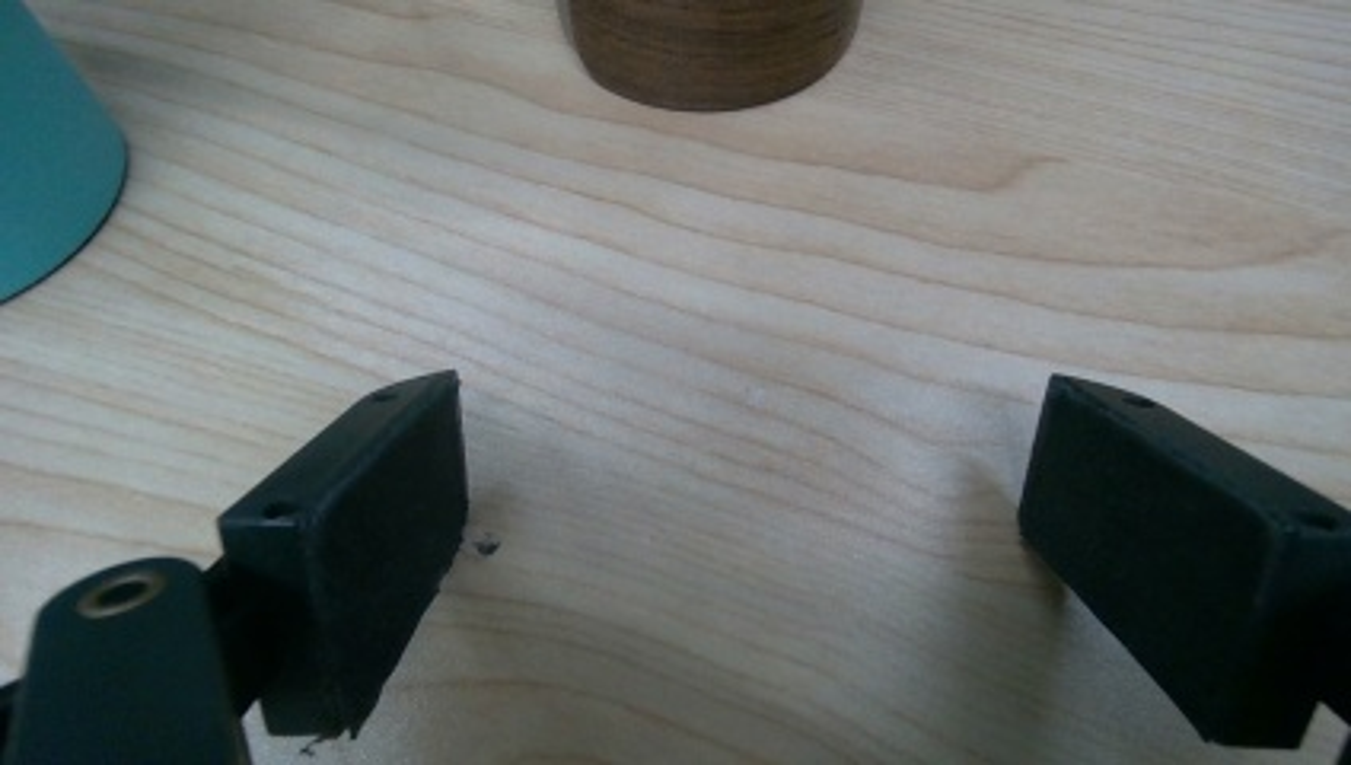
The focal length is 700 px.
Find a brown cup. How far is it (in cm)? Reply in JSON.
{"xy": [712, 49], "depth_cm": 12.7}
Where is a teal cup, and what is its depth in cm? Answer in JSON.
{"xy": [46, 164], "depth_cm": 11.6}
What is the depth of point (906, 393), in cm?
11.0
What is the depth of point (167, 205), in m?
0.13
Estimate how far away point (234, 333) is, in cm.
11.7
